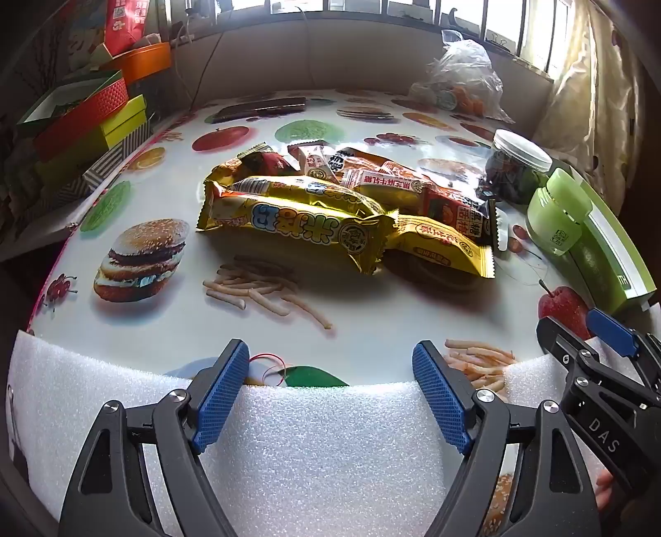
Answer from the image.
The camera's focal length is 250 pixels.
Measured in 3D, the distance from the white foam sheet at column 322, row 446 to the tablecloth at column 198, row 331 is 8.8 centimetres.
Of the long yellow packet at column 298, row 223 and point column 448, row 77, the more remote from the camera is point column 448, row 77.
Seen from the camera, the tablecloth at column 198, row 331 lies at a depth of 12.6 centimetres.
